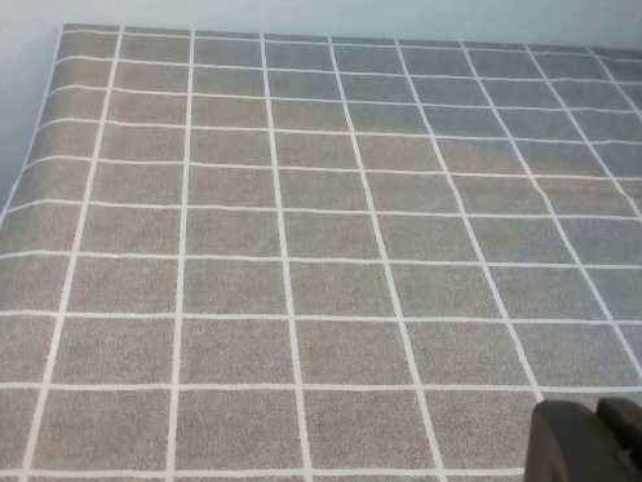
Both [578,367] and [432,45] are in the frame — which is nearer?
[578,367]

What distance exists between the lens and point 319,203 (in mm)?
430

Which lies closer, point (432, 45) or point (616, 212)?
point (616, 212)

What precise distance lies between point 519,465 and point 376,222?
0.158 meters

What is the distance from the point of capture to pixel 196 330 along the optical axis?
1.128 feet

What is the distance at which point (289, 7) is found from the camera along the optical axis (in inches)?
22.91

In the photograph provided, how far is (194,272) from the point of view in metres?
0.374

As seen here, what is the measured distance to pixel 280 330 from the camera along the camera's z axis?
35.0 cm

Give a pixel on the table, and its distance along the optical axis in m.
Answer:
(265, 287), 0.371 m

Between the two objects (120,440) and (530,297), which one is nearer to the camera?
(120,440)

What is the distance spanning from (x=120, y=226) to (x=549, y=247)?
224mm

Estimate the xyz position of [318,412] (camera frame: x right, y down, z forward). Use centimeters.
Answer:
(-0.1, 7.0, 31.5)

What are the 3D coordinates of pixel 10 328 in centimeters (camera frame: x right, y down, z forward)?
(-13.4, 3.8, 33.1)

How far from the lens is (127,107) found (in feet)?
1.601

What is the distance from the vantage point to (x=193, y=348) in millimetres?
335

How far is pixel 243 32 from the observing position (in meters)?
0.589

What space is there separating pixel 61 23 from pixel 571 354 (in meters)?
0.424

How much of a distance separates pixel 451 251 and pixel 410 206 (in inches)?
1.65
